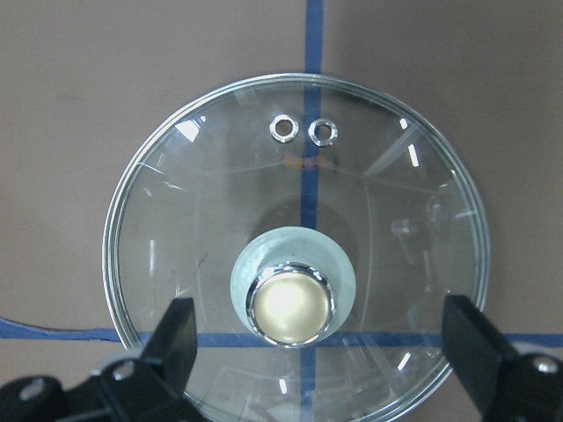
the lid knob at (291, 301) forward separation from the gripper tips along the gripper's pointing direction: 35 mm.
